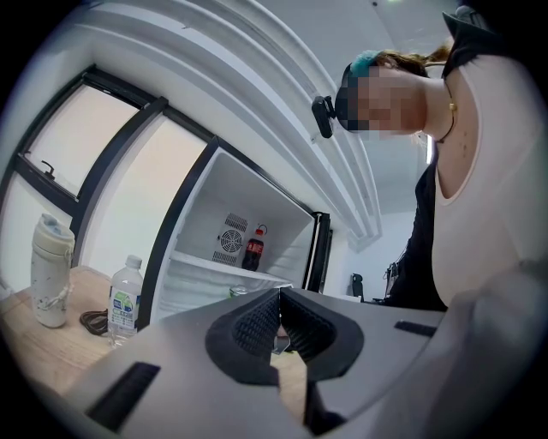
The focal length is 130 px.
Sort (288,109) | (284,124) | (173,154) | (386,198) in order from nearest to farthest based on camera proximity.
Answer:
(173,154), (288,109), (284,124), (386,198)

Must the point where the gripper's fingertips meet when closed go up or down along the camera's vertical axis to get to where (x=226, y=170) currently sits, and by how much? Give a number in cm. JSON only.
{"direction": "up", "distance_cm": 17.6}

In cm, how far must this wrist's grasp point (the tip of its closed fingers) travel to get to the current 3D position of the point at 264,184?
26.6

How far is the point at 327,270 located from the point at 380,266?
4.009ft

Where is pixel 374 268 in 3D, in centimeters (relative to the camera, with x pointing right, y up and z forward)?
(193.0, -94.3, 206.5)

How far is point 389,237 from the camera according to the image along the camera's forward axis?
210.7 centimetres

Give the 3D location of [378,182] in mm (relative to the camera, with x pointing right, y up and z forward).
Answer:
(2414, 894, 2477)

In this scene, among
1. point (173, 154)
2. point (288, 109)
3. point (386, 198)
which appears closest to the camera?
point (173, 154)

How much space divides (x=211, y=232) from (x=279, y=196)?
258 mm

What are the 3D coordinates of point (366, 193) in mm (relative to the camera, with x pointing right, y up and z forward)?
(1136, 340, 1409)

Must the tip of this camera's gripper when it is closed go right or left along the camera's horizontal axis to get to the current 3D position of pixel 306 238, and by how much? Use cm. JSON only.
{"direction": "right", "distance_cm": 10.0}

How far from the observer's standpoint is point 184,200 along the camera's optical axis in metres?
0.195

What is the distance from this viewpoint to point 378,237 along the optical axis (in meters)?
2.240

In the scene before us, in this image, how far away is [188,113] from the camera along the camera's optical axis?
2.222 feet

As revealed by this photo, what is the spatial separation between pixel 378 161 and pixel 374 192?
4.753 feet

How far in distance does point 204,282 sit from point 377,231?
280.2cm

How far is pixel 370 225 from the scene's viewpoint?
79.91 inches

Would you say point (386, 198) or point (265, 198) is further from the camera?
point (386, 198)

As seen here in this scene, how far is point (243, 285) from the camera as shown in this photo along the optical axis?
0.472 m

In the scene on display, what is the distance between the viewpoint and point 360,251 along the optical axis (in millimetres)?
2387

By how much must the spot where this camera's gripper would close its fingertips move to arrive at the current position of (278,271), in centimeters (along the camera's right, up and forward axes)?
(0.4, -13.9, 35.8)

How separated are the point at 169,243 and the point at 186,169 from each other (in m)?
0.839

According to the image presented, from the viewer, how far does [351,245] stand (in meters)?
2.267

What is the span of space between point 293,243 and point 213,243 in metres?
0.284

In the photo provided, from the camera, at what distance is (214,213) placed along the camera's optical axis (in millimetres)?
423

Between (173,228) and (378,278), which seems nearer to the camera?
(173,228)
